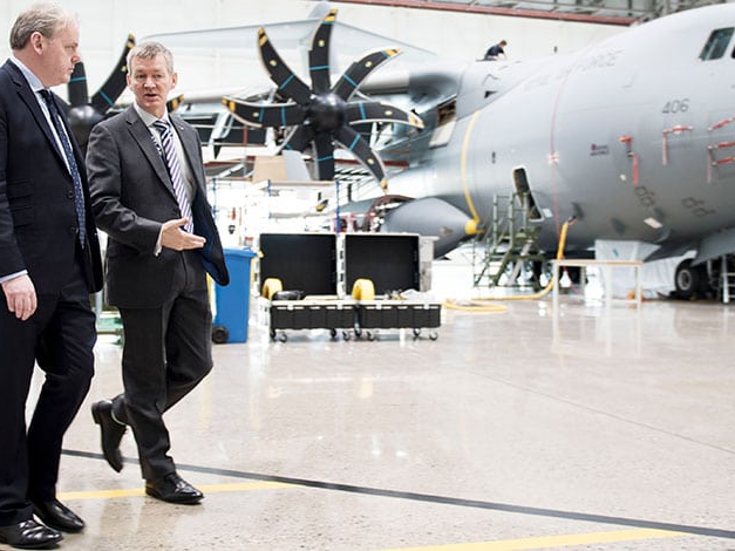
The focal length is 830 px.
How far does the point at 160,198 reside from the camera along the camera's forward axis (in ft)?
10.8

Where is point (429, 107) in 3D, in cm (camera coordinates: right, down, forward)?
(137, -369, 1827)

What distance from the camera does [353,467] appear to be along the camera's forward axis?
3.61m

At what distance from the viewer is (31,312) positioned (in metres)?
2.61

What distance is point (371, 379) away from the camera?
6044 millimetres

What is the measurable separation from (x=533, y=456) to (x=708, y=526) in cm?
106

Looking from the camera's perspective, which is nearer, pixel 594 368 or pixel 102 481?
pixel 102 481

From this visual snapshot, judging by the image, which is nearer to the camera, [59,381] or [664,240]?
[59,381]

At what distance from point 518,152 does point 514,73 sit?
2357 millimetres

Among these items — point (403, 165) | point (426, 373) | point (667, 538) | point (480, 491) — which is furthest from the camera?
point (403, 165)

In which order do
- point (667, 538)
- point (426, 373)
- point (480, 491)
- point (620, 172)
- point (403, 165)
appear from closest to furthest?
1. point (667, 538)
2. point (480, 491)
3. point (426, 373)
4. point (620, 172)
5. point (403, 165)

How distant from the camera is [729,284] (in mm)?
14249

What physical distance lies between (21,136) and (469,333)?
7.04m

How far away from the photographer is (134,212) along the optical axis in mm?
3182

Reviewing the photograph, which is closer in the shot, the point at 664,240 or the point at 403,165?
the point at 664,240

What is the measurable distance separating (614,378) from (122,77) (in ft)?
39.9

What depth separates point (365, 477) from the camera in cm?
343

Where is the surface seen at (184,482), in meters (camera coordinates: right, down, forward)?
(-0.69, 0.78, 3.16)

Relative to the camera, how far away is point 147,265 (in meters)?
3.16

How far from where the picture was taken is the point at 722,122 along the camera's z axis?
438 inches

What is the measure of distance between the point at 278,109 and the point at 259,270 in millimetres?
5895

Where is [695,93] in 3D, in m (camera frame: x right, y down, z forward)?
(4.54, -2.52, 11.45)

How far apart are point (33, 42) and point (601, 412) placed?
3524mm
